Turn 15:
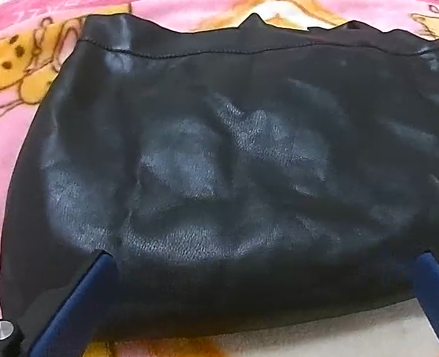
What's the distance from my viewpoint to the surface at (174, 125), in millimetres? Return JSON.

{"answer_mm": 212}

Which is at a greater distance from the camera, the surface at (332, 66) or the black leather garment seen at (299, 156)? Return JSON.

{"answer": "surface at (332, 66)"}

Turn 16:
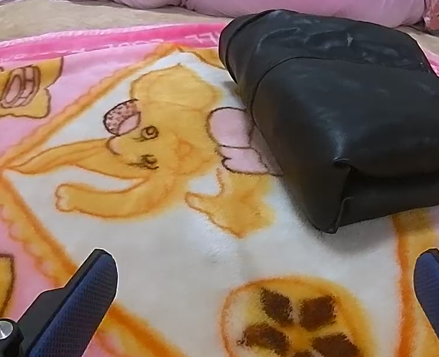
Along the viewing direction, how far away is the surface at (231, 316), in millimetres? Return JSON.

{"answer_mm": 209}

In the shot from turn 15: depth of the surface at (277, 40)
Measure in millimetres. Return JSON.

{"answer_mm": 275}

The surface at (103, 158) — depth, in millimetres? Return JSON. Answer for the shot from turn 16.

{"answer_mm": 350}

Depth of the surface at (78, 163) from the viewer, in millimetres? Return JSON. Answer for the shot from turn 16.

{"answer_mm": 342}

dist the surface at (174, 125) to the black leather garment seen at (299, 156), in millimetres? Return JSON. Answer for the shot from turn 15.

{"answer_mm": 74}

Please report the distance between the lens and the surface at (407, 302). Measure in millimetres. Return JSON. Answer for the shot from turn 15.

{"answer_mm": 170}

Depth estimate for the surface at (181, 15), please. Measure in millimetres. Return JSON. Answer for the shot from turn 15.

{"answer_mm": 419}

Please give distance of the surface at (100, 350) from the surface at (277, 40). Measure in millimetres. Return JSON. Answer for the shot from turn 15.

{"answer_mm": 249}

